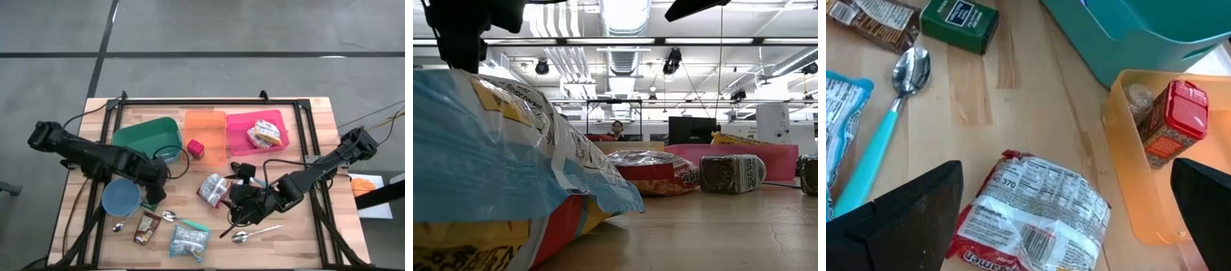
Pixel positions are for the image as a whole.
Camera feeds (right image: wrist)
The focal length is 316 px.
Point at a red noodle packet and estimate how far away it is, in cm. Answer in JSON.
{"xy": [1032, 222], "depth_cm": 26.6}
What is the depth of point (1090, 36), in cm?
39.3
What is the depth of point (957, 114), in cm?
34.2
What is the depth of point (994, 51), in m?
0.40
